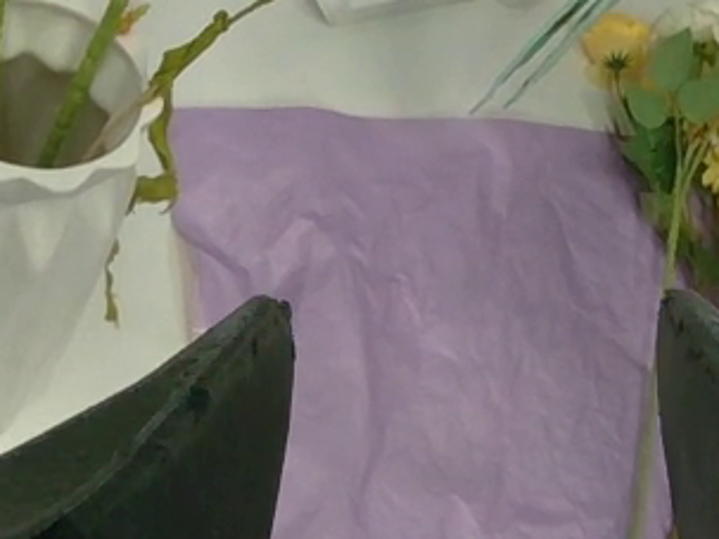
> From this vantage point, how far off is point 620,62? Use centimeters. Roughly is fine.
74
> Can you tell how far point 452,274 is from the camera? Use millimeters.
619
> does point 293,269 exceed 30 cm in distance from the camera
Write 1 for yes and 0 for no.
1
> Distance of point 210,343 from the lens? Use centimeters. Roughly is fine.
12
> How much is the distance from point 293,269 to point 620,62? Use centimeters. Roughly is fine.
32
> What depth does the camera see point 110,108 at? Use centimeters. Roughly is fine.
33
